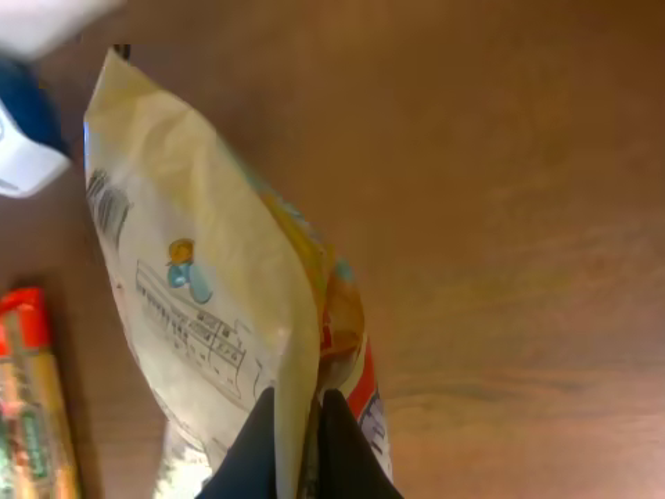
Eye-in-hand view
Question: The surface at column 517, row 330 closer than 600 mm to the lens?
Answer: Yes

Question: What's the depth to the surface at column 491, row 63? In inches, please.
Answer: Approximately 12.6 in

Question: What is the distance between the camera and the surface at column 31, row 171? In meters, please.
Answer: Approximately 0.423 m

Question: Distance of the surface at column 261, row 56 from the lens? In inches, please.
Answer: Approximately 15.1 in

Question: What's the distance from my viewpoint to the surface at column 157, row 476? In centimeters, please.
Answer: Approximately 41.6 cm

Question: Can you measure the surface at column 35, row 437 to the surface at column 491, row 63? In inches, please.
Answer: Approximately 20.6 in

